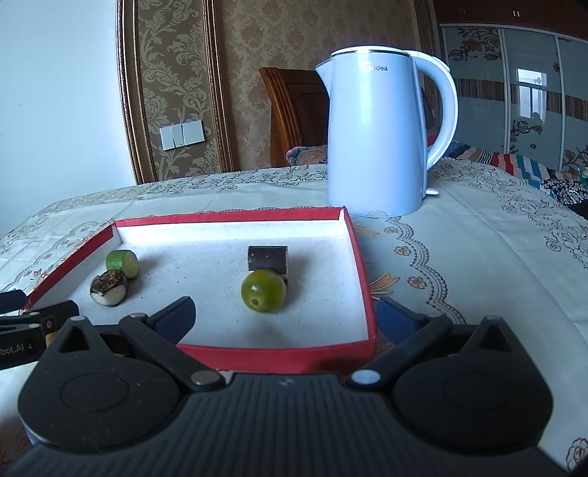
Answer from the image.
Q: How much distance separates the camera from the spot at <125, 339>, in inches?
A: 2.9
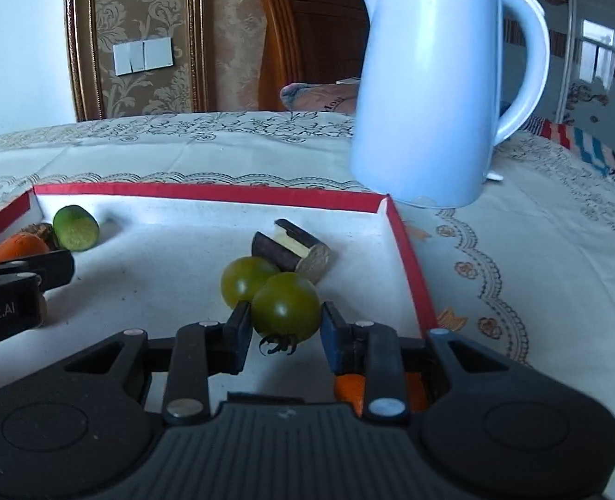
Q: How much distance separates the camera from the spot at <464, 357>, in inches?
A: 3.1
